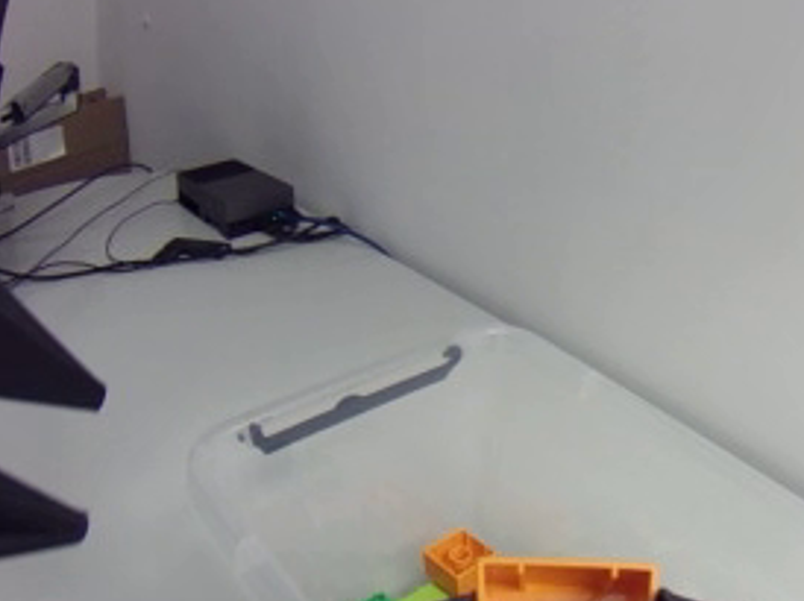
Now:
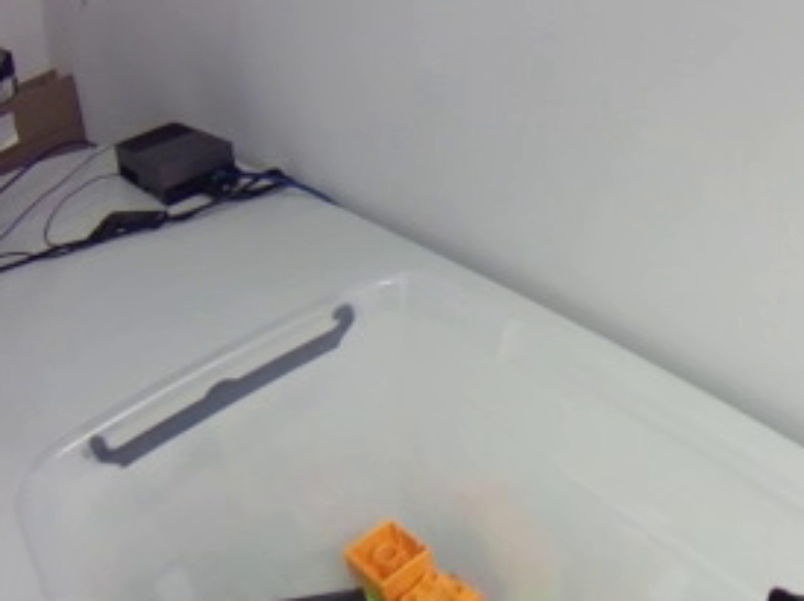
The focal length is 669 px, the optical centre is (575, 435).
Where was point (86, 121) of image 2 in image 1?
[132, 145]
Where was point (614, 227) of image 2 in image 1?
[651, 300]
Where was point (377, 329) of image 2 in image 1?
[478, 369]
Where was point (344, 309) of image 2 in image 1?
[454, 349]
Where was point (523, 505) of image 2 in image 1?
[584, 518]
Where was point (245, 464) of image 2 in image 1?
[361, 466]
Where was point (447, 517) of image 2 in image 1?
[513, 529]
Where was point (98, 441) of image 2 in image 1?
[255, 428]
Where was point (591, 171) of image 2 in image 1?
[635, 250]
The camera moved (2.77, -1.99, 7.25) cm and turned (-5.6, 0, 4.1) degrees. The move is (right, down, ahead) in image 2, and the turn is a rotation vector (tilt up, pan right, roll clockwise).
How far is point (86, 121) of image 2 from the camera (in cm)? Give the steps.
In image 1: (132, 145)
Lens distortion: too large to triangulate
Depth by eye ≈ 140.7 cm
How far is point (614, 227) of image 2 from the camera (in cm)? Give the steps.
In image 1: (651, 300)
Lens distortion: too large to triangulate
Depth by eye ≈ 51.3 cm
